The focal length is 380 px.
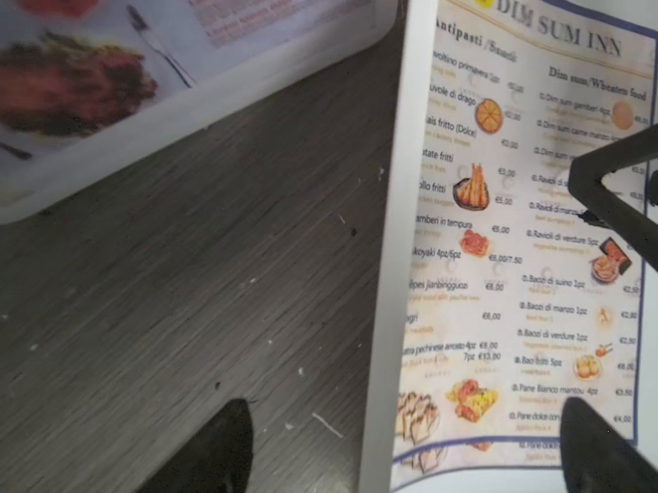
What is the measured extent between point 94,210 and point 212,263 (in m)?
0.046

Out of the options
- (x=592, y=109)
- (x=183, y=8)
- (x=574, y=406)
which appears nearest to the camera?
(x=574, y=406)

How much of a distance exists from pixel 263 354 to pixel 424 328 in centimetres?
6.8

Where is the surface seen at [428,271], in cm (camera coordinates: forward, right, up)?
(16.5, 4.5, -1.0)

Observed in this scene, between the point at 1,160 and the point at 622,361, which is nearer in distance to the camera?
the point at 1,160

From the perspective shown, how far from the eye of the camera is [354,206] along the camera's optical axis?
0.166m

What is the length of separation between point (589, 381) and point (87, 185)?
0.752 feet

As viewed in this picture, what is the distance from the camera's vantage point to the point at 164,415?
0.549ft

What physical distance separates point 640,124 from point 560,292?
3.64 inches

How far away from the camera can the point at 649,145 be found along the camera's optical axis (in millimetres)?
106

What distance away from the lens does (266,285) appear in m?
0.167

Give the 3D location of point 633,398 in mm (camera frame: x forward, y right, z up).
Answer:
(174, 153, -72)

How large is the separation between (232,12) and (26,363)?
0.139m

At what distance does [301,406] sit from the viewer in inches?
6.69

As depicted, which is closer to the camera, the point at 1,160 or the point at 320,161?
the point at 1,160

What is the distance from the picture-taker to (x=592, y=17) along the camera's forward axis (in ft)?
0.529

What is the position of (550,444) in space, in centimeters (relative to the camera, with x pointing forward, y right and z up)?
(17.3, 10.5, -8.8)

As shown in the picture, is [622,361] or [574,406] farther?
[622,361]

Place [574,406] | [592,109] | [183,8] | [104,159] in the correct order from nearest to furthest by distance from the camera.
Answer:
[574,406] < [183,8] < [104,159] < [592,109]

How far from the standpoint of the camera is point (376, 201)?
16.6 cm

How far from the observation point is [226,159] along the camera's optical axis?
16.3cm

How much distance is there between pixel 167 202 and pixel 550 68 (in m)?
0.180

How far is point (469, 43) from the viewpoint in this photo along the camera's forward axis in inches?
6.23
